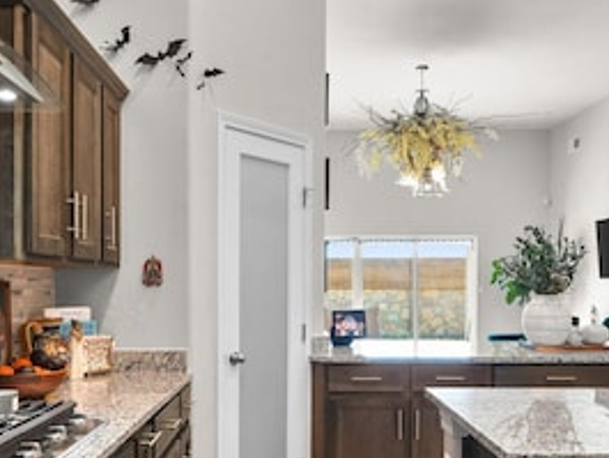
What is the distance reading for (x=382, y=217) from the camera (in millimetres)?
10479

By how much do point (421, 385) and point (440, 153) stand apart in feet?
7.21

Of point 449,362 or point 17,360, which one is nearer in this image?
point 17,360

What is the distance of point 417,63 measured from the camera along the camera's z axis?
305 inches

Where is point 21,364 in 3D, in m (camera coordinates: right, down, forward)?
(-0.99, 0.48, 2.81)

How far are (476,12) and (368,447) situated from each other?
140 inches

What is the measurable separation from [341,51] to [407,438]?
392cm

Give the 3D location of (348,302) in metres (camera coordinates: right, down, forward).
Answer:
(0.57, 0.98, 10.59)

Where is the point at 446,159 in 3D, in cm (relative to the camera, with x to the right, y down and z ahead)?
(113, -54, 655)

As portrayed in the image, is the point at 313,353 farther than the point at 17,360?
Yes

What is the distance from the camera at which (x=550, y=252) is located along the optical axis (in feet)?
17.2

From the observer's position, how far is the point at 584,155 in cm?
951

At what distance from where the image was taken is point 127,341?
364 cm

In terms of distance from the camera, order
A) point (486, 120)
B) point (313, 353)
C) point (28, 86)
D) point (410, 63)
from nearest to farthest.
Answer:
point (28, 86) < point (313, 353) < point (410, 63) < point (486, 120)

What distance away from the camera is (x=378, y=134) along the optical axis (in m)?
6.26

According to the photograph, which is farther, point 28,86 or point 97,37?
point 97,37

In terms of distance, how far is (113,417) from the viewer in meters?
2.30

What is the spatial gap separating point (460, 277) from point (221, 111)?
725cm

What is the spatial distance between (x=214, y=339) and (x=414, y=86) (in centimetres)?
539

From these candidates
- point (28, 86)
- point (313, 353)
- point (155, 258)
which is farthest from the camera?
point (313, 353)

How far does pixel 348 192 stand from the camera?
10.5 m

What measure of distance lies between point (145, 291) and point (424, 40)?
167 inches

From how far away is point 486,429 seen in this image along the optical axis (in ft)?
7.09
